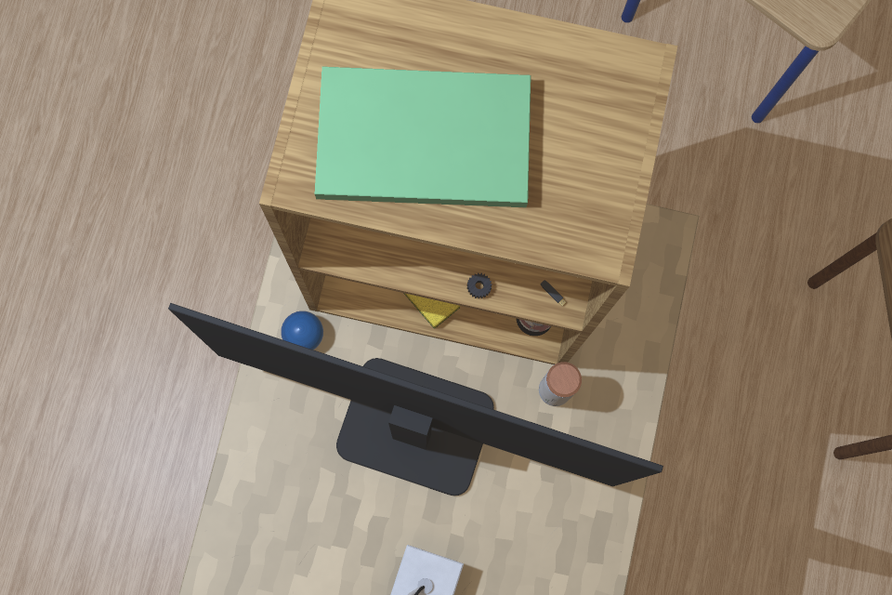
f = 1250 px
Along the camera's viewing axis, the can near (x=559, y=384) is 1.86 meters out.
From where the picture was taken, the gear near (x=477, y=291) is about 1.67 meters away.
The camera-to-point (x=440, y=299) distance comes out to 1.68 meters.
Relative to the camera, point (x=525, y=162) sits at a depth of 1.37 meters.
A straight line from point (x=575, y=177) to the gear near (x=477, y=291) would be 0.32 meters long.
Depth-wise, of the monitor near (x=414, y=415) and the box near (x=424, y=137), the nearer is the box.
